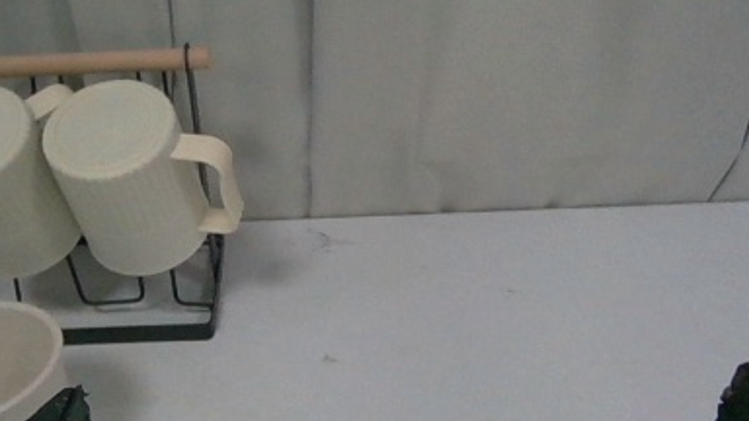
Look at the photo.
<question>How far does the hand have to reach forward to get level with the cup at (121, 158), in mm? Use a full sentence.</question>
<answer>Projected onto the approach axis, the distance from the fingertips to the cup at (121, 158) comes to 302 mm.</answer>
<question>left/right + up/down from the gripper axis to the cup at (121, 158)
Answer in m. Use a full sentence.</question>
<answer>Aligning the claw with the cup at (121, 158) in the end effector's frame takes 0.111 m to the left and 0.112 m down.</answer>
